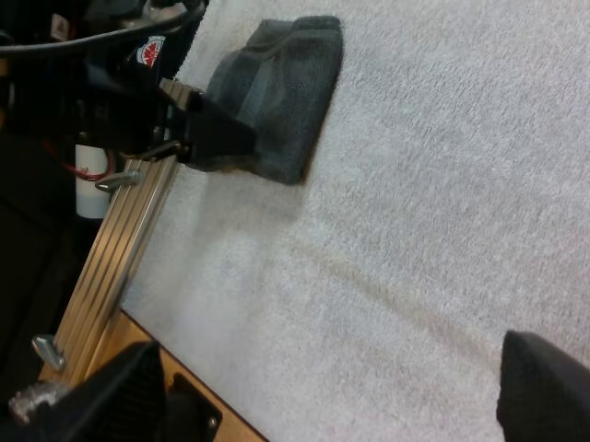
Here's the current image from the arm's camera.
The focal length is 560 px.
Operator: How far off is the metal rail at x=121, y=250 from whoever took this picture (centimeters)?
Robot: 73.1 cm
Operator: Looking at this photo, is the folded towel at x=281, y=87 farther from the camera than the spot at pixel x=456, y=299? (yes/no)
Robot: yes
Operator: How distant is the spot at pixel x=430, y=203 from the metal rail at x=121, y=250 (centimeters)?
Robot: 43.9 cm
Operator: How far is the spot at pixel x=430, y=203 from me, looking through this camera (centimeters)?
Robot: 45.5 cm
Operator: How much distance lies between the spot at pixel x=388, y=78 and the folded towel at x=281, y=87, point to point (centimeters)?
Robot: 11.9 cm
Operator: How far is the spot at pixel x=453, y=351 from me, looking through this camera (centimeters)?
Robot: 41.8 cm
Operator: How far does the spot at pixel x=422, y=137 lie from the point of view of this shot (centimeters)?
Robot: 47.2 cm
